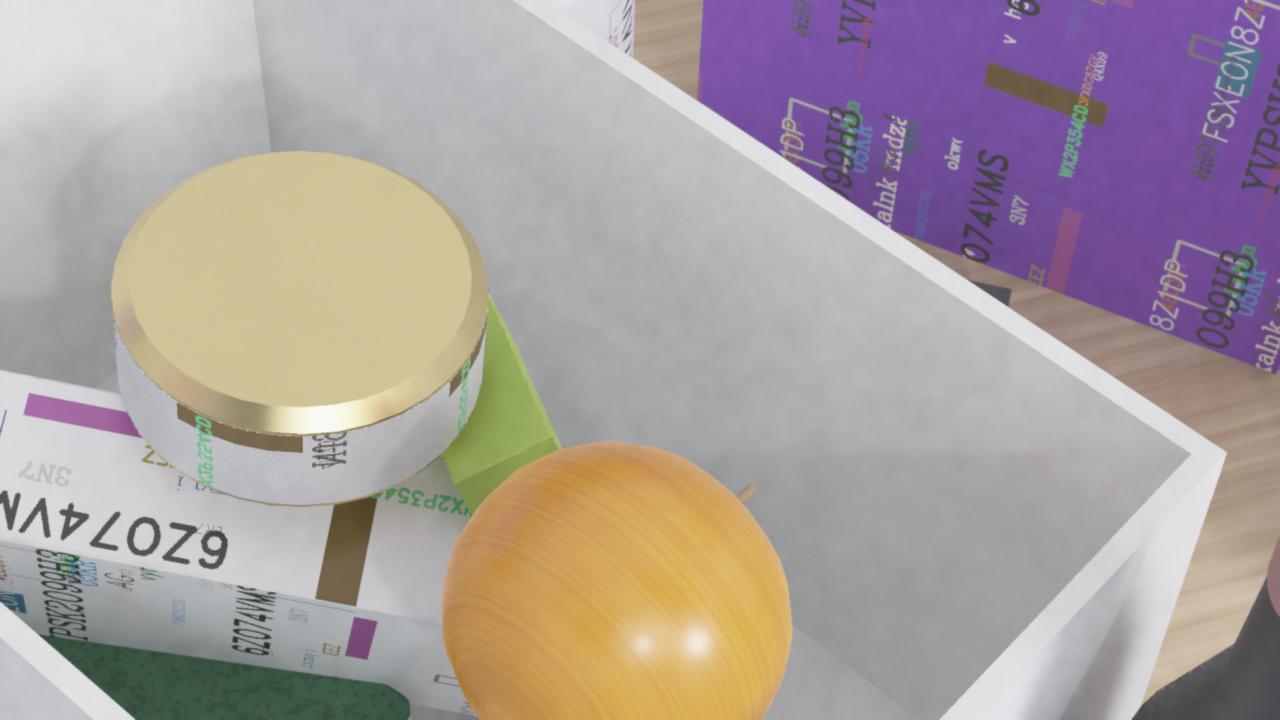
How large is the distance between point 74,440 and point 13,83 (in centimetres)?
9.9

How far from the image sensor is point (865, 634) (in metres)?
0.707

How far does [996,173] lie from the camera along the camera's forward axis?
0.781 meters

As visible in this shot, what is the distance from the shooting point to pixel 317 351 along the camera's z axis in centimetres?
60.0

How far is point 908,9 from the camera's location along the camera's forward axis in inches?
29.47

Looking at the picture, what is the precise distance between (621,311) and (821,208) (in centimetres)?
10.3

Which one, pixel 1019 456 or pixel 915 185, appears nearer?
pixel 1019 456

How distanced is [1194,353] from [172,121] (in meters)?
0.302

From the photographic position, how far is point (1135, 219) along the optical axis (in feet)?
2.524

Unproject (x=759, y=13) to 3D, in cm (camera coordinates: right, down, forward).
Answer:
(3.4, -9.9, 77.7)

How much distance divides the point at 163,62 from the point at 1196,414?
1.011ft

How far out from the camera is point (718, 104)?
0.813m

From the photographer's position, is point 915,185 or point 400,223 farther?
point 915,185

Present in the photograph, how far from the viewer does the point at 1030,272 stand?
2.644ft

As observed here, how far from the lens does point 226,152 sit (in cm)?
75.9

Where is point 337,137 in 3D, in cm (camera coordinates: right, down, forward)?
(-8.3, -6.1, 74.2)

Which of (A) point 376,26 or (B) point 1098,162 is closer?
(A) point 376,26
